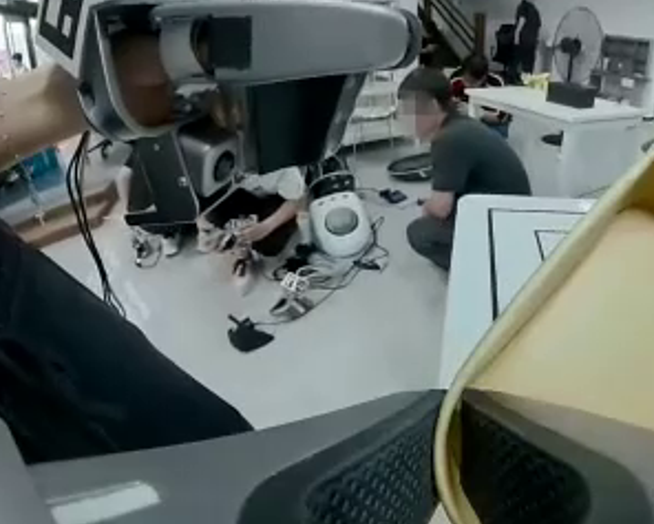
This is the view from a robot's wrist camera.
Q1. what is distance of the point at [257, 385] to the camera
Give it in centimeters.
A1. 132.5

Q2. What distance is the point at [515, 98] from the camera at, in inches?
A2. 51.6

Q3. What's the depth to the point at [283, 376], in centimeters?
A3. 132.5

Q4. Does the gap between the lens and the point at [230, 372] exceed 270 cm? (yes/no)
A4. No.

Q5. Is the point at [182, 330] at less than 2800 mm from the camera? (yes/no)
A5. Yes.

